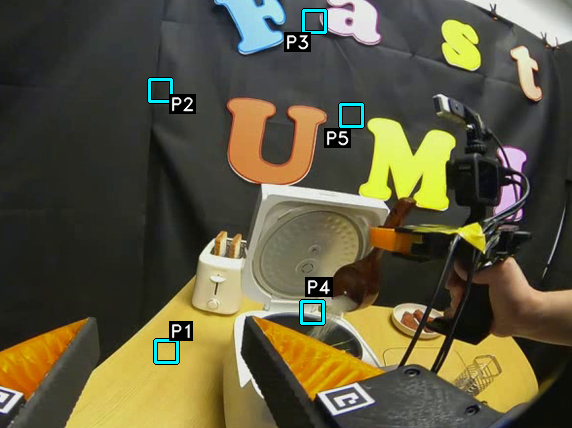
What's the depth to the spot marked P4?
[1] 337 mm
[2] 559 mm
[2]

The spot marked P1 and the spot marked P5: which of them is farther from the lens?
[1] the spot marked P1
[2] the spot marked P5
[2]

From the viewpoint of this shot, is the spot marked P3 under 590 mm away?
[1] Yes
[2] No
[2]

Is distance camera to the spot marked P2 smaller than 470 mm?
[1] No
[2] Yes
[1]

